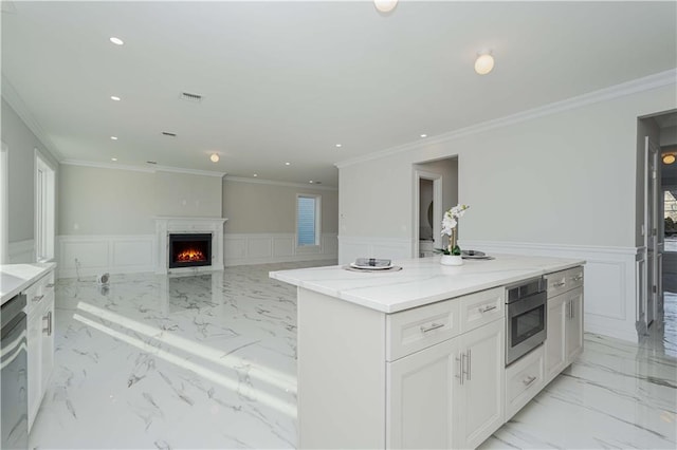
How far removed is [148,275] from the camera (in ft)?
23.6

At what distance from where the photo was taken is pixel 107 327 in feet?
11.5

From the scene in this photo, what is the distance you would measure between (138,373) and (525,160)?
15.4ft

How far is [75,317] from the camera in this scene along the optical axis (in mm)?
3895

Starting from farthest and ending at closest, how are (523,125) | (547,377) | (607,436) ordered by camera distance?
(523,125)
(547,377)
(607,436)

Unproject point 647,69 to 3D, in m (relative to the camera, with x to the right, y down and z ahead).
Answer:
(2.85, -1.44, 2.89)

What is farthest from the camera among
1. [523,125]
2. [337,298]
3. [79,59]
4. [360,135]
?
[360,135]

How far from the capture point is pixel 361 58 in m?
2.68

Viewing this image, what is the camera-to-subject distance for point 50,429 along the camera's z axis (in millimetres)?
1797

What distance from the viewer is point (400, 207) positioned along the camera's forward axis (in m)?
5.77

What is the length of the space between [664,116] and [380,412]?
15.6ft

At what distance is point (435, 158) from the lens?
520 cm

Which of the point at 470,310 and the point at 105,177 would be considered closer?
the point at 470,310

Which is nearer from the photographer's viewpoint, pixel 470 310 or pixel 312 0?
pixel 470 310

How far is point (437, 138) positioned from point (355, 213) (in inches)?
93.2

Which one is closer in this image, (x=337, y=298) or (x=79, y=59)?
(x=337, y=298)

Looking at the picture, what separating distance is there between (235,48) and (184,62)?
56 cm

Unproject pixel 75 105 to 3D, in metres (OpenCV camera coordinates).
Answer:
(-3.09, -1.41, 3.69)

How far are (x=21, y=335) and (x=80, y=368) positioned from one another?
55.0 inches

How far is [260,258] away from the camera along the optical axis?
31.0ft

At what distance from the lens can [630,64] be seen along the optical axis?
9.23 feet

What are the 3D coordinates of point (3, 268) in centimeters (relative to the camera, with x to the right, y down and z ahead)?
(-210, 27, 197)

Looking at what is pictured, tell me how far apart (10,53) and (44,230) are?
15.3ft
